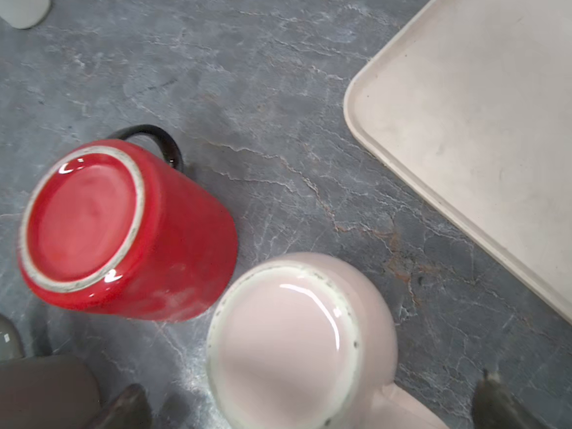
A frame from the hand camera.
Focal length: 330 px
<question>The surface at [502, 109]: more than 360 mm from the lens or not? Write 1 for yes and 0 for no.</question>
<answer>0</answer>
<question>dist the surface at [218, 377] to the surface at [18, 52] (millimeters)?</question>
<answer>416 mm</answer>
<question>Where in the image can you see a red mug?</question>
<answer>[126, 232]</answer>
